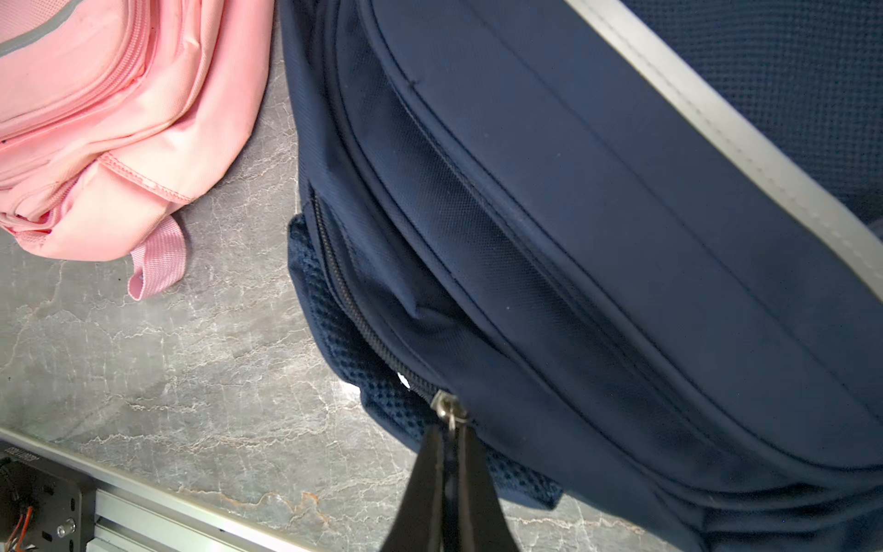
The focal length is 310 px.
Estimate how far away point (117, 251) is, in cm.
22.3
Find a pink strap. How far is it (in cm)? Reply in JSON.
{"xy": [161, 254], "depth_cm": 23.4}
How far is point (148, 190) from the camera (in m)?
0.207
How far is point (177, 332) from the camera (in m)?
0.255
